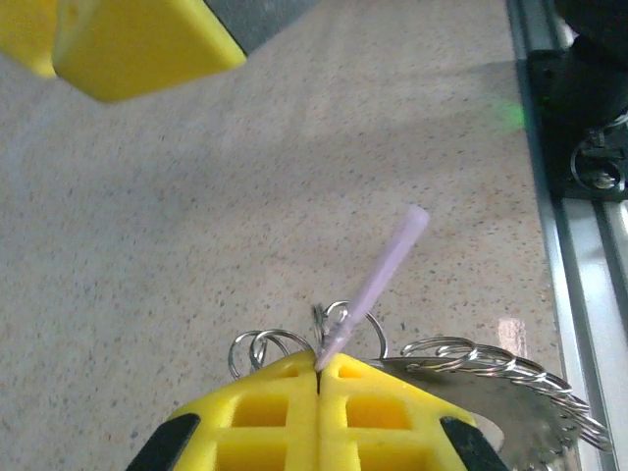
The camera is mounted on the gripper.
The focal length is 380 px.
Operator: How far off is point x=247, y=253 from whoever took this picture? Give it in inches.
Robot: Approximately 12 inches.
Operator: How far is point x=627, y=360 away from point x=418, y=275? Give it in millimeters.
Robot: The distance is about 135 millimeters.
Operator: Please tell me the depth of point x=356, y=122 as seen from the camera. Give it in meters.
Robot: The depth is 0.38 meters.
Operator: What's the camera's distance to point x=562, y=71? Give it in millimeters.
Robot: It's 320 millimeters away.
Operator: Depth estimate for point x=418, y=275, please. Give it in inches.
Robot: Somewhere near 11 inches.
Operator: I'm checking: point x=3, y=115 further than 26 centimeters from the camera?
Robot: Yes.
